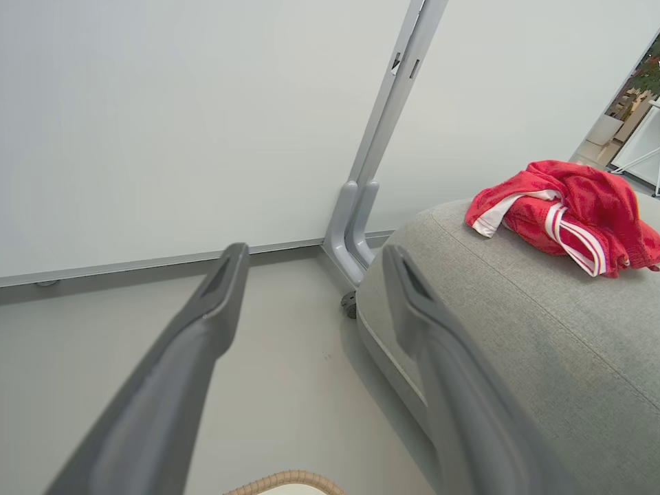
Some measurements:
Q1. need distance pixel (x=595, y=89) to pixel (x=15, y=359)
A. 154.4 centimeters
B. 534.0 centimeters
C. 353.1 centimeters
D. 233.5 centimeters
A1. A

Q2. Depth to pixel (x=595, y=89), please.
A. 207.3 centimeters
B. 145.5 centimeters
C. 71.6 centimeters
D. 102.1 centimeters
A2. D

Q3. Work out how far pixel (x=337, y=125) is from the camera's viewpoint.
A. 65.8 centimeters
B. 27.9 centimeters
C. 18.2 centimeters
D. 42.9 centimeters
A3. A

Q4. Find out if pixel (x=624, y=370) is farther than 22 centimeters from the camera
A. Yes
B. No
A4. A

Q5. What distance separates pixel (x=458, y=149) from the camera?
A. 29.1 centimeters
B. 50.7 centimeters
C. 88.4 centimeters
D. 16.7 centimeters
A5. C

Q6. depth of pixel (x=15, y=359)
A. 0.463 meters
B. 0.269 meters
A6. A

